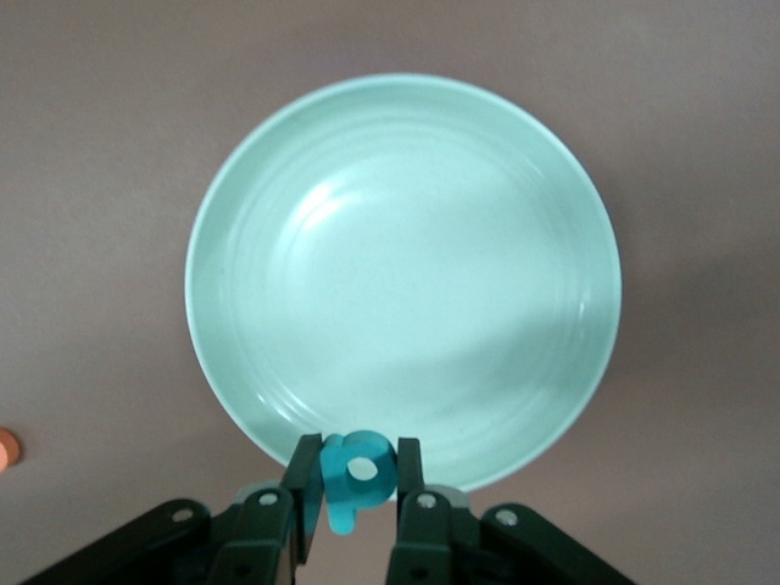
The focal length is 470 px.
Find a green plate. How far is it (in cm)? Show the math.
Location: (405, 267)
Edges: (189, 244), (619, 308)
Size in the image = √((619 - 189)² + (308 - 244)²) = 435 px
Physical size ≈ 19.6 cm
Depth = focal length · physical size / size in the image = 470 · 19.6 / 435 = 21.2 cm
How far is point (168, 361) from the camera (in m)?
0.254
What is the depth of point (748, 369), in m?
0.240
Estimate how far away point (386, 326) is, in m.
0.240
